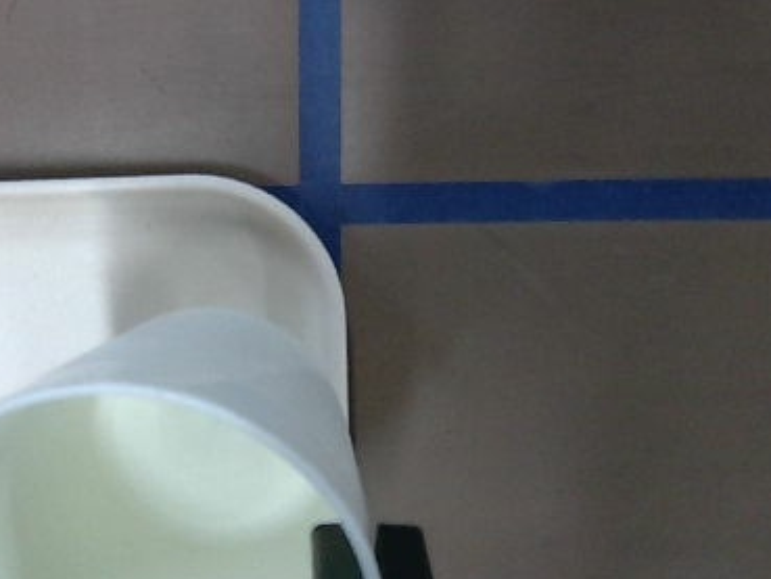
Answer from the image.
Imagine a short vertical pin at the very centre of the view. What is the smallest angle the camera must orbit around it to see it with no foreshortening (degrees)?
77
